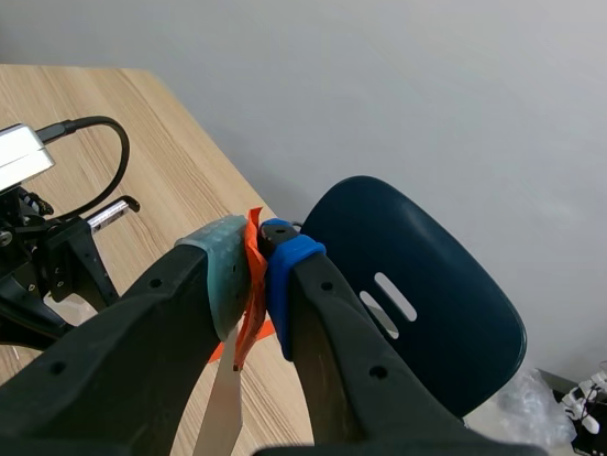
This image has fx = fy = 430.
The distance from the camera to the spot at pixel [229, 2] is 104.5 centimeters.
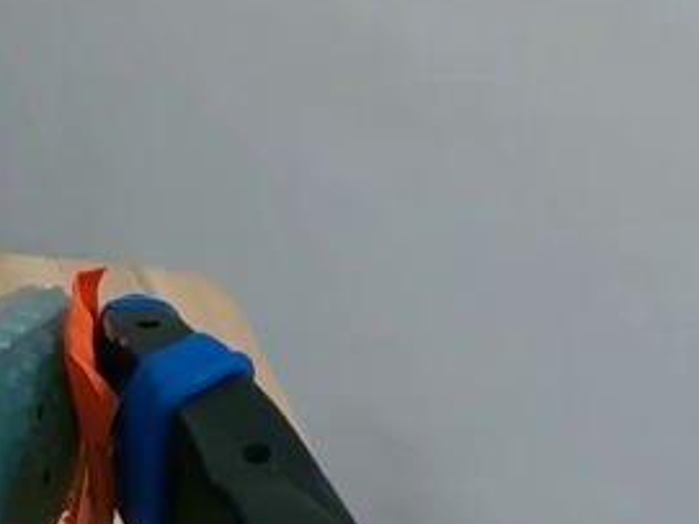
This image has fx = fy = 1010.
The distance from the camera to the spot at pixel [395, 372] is 108.6 centimeters.
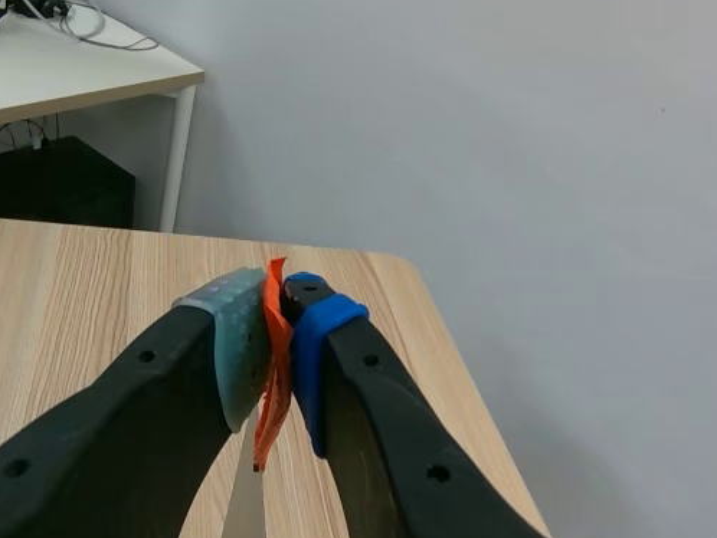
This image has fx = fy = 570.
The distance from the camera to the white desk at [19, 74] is 101.8 centimeters.
